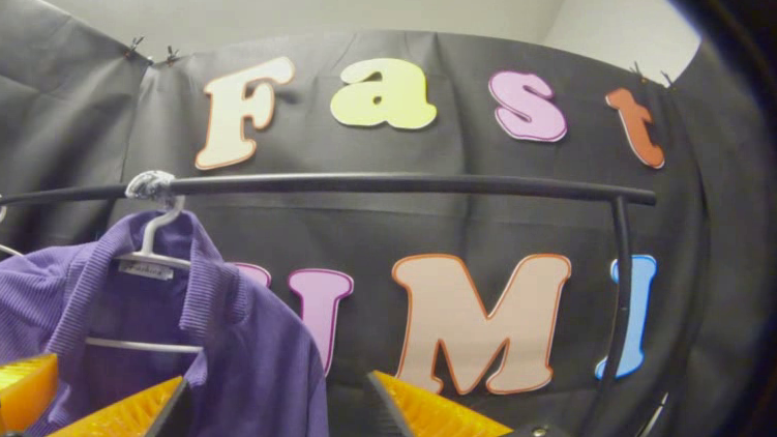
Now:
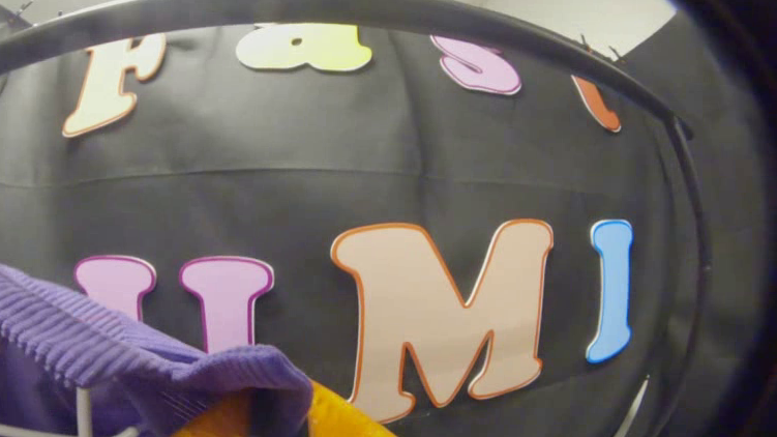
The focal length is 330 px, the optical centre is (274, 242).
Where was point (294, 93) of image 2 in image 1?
[375, 147]
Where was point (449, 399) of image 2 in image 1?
[470, 389]
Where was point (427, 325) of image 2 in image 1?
[457, 329]
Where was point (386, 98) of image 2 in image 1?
[446, 151]
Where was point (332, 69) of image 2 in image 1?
[405, 127]
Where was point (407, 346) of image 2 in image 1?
[440, 343]
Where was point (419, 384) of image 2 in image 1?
[447, 373]
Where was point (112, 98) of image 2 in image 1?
[235, 142]
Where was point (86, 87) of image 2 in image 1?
[212, 129]
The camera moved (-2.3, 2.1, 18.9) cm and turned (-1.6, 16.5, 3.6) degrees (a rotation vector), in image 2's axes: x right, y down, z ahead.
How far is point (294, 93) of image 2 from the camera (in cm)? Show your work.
Same point in image 1: (375, 147)
Lens distortion: too large to triangulate
Estimated depth: about 47.9 cm
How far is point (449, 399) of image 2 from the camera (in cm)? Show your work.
Same point in image 1: (470, 389)
Lens distortion: too large to triangulate
Estimated depth: about 36.5 cm
